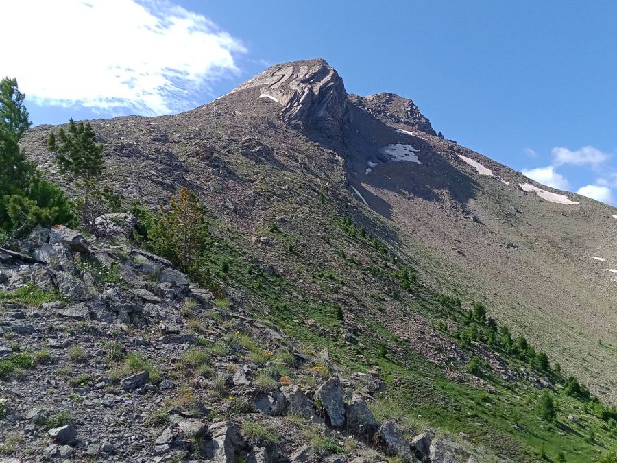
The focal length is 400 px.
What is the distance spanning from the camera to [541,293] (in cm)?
5709

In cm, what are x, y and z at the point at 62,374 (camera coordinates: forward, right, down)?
(950, -597, 345)

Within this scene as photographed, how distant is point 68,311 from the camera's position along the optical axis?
12.4 meters

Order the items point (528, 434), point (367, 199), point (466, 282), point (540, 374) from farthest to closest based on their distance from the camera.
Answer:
point (367, 199)
point (466, 282)
point (540, 374)
point (528, 434)

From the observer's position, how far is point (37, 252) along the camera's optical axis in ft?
50.1

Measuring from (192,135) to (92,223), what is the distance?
41.5 meters

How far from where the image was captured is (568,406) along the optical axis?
29.4 metres

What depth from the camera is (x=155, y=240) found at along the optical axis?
22.6 m

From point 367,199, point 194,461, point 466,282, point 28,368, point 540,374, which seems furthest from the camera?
point 367,199

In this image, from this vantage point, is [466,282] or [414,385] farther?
[466,282]

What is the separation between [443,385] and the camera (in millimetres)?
25438

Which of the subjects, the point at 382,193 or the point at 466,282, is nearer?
the point at 466,282

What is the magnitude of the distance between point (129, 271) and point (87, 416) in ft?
29.3

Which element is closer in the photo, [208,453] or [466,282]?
[208,453]

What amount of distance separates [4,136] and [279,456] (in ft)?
61.5

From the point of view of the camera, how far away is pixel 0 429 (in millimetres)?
7486

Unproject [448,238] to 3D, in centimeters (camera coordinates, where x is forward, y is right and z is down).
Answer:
(6895, 2386, 118)

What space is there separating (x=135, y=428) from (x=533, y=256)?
74.6m

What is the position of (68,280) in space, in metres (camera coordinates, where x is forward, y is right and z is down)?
(13.58, -8.28, 1.70)

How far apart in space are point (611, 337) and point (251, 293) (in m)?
46.4

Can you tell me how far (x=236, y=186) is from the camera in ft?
153

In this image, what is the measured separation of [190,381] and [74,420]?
2.95 meters

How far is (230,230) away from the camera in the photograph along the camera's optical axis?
3637 cm
